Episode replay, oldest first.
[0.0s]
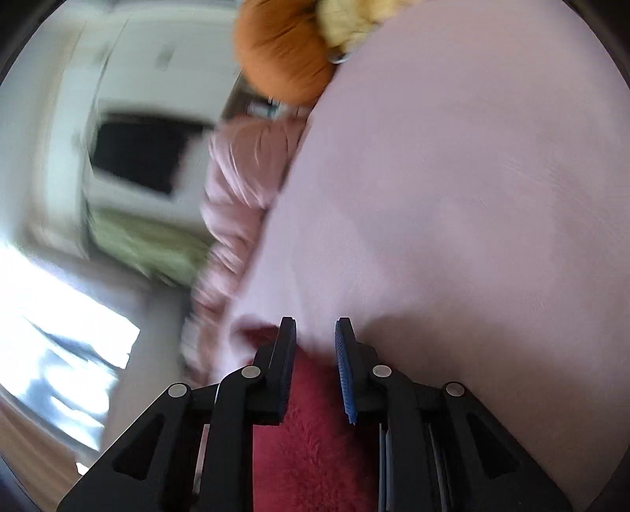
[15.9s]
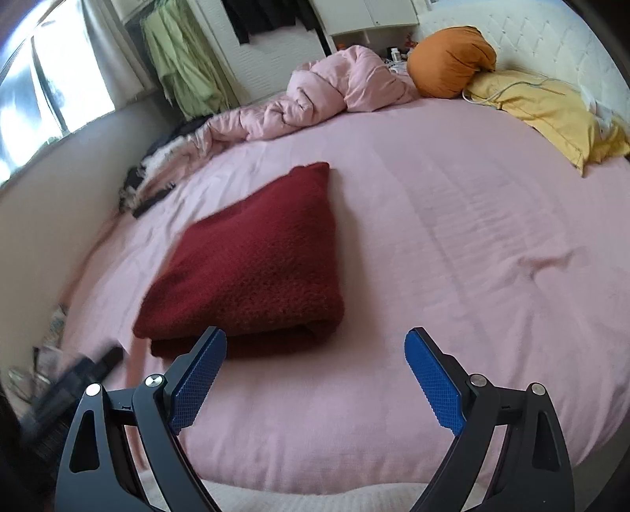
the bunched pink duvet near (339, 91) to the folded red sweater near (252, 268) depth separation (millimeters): 460
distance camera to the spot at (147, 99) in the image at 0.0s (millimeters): 968
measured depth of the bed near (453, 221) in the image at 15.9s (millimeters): 271
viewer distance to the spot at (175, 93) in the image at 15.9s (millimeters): 1083
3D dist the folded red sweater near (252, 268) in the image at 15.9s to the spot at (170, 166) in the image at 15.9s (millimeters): 969
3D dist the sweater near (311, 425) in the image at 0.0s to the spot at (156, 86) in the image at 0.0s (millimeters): 1736
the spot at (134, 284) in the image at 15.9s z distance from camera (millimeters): 454
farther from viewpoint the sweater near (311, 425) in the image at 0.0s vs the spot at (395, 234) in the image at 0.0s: spot at (395, 234) in the image at 0.0s
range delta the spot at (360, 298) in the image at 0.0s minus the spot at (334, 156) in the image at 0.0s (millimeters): -110
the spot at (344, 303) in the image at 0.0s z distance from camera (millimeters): 148
